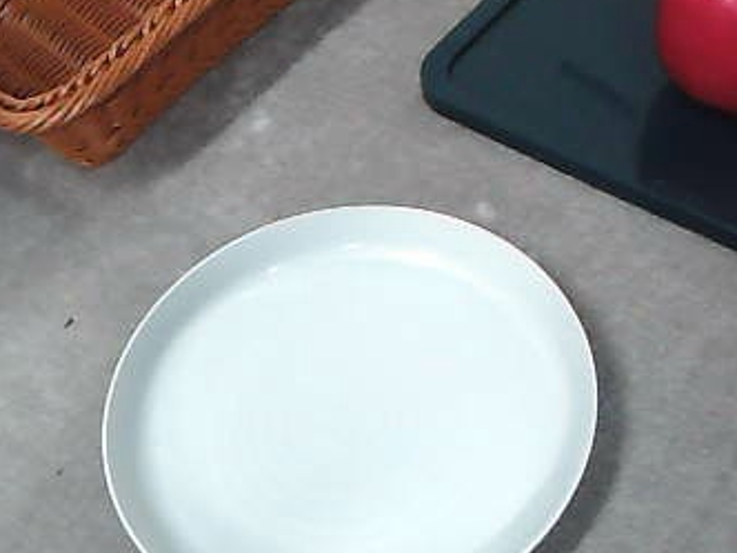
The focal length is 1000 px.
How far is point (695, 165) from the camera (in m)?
0.402
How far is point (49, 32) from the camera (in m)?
0.559
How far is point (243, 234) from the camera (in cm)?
45.4
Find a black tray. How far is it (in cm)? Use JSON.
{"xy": [549, 67], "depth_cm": 44.9}
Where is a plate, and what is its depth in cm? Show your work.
Position in the image: (351, 409)
Edge pixels: (103, 419), (593, 419)
Size in pixels = 593 - 103 = 490 px
True size ~ 18.3 cm
Distance from the camera = focal length * true size / size in pixels = 1000 * 18.3 / 490 = 37.3 cm
